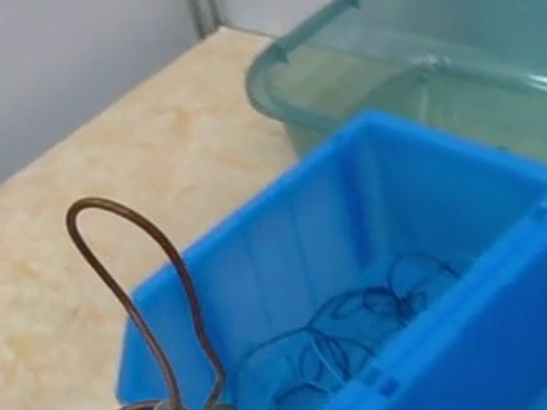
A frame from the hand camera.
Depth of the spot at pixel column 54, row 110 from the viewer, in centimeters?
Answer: It's roughly 87.4 cm from the lens.
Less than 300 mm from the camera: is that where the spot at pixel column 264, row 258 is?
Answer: No.
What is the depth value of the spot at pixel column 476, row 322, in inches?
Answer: Close to 15.7 in.
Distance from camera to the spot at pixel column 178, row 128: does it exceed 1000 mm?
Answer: No.
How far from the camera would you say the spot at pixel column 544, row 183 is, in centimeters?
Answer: The depth is 46.3 cm.
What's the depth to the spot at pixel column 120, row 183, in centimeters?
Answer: Roughly 74.9 cm.
